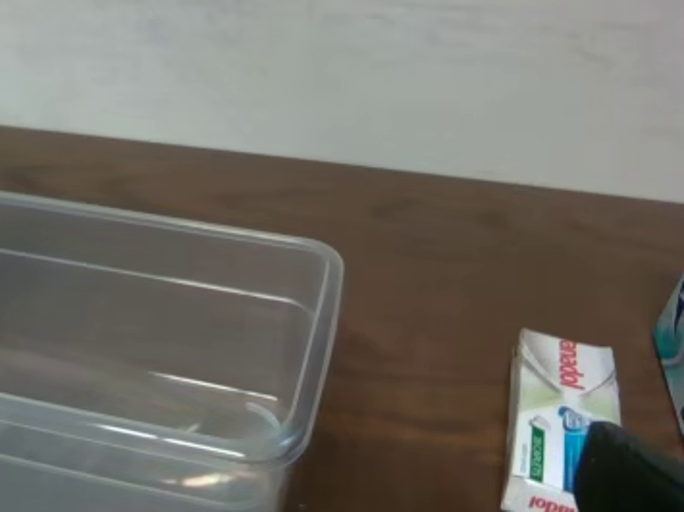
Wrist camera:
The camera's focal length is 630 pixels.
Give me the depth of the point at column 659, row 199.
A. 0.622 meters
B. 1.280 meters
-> A
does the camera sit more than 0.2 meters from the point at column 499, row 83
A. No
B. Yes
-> B
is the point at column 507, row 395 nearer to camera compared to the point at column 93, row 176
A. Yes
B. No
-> A
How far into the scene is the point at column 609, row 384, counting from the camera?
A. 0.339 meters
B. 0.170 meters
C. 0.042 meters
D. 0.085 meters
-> A
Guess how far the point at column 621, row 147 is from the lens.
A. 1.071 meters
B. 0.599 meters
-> B
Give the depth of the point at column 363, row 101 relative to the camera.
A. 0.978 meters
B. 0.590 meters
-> B
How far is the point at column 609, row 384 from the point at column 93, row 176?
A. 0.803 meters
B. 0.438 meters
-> B
